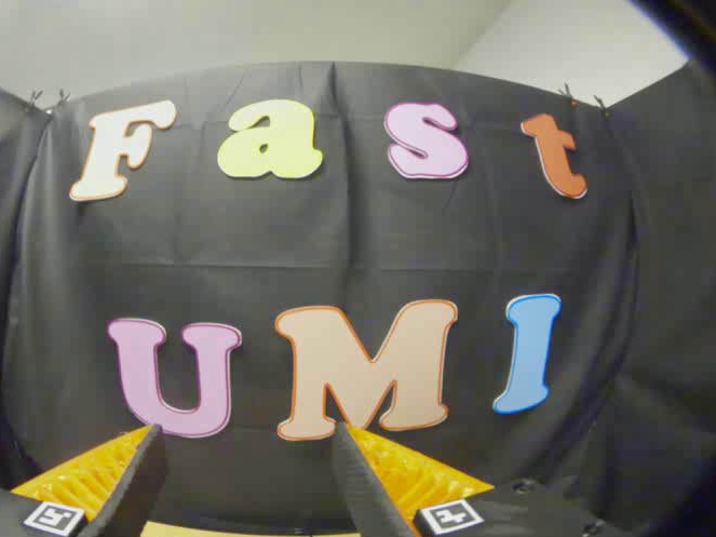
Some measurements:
Question: Looking at this photo, what's the depth of point column 234, row 284?
Answer: About 67.0 cm

Question: Tell me the distance from the viewpoint to point column 24, row 296.
Answer: About 56.8 cm

Question: How far is point column 234, row 284 located from point column 308, row 228?
Answer: About 19.9 cm

Question: What distance separates point column 12, row 462 from the camera?
Answer: About 43.0 cm

Question: Q: distance between point column 480, row 321 and point column 143, row 279?
Answer: About 73.0 cm

Question: Distance of point column 308, row 228 from the lens?
Answer: About 71.8 cm

